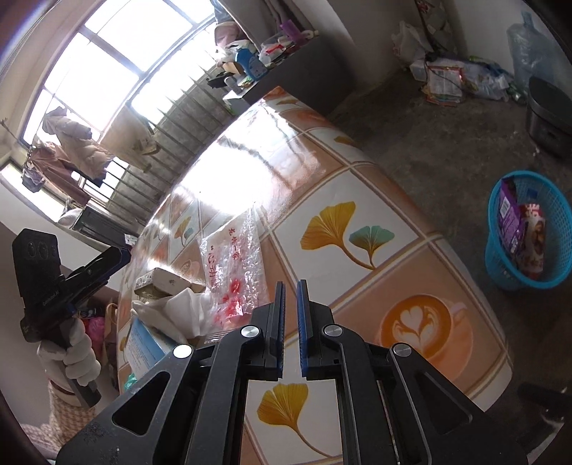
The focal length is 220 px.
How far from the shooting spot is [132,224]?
197.1 cm

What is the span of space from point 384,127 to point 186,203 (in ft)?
2.818

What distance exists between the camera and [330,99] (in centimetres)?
104.6

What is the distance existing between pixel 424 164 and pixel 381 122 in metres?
0.328

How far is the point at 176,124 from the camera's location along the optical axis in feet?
5.940

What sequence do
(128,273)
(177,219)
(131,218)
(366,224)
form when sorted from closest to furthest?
(366,224), (177,219), (128,273), (131,218)

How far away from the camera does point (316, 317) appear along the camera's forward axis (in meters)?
0.094

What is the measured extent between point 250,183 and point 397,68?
1.313 metres

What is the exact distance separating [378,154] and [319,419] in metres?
0.875

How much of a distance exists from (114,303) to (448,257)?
1.559 metres

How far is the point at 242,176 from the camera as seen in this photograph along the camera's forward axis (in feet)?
1.033

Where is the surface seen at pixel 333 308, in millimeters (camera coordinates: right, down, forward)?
(29, 54, 155)

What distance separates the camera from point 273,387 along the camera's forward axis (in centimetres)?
15.0

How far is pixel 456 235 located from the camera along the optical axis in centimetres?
51.2

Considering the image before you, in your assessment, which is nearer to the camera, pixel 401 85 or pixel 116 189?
pixel 401 85

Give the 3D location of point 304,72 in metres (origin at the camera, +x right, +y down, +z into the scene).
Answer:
(0.052, -0.817, 0.877)

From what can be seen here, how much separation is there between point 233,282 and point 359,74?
131.2 cm

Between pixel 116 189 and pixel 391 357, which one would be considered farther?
pixel 116 189

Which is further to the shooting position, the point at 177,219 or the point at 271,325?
the point at 177,219

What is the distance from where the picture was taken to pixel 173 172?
6.942 ft

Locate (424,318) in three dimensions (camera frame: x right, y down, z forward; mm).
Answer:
(84, 53, 115)

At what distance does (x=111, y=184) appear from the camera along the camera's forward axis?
1758 mm

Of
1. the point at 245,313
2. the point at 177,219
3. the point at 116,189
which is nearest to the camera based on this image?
the point at 245,313
